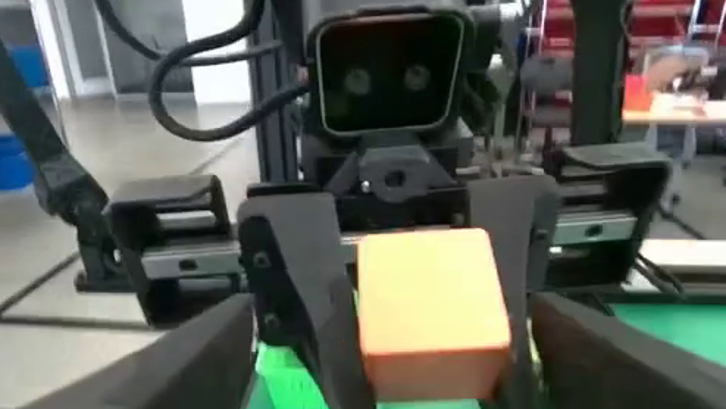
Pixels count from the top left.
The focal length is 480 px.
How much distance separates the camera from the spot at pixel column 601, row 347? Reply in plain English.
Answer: The spot at pixel column 601, row 347 lies at roughly 80 millimetres from the camera.
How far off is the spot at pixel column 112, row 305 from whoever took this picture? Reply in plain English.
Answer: The spot at pixel column 112, row 305 appears at a camera distance of 2038 millimetres.
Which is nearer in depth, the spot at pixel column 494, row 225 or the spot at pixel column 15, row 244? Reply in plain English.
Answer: Comparing how far the spot at pixel column 494, row 225 and the spot at pixel column 15, row 244 are from the camera, the nearer is the spot at pixel column 494, row 225.
